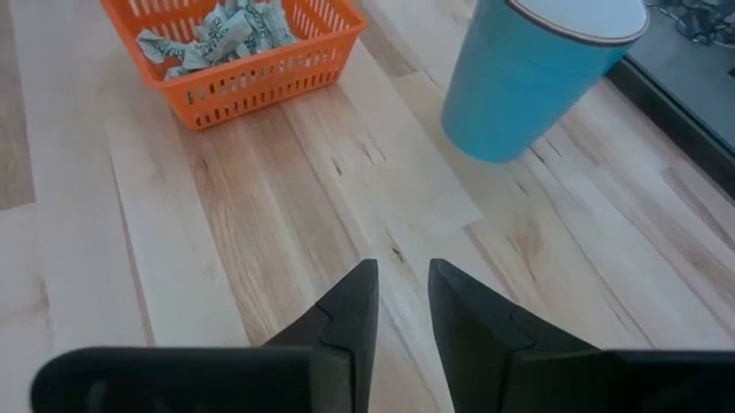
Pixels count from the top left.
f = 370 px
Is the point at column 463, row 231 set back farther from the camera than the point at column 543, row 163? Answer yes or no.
No.

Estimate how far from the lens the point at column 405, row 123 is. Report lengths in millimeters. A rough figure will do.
300

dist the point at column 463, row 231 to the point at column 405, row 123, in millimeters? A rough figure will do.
101

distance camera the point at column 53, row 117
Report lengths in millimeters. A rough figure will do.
252

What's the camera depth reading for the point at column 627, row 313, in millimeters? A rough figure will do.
245

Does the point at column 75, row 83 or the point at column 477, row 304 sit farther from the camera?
point at column 75, row 83

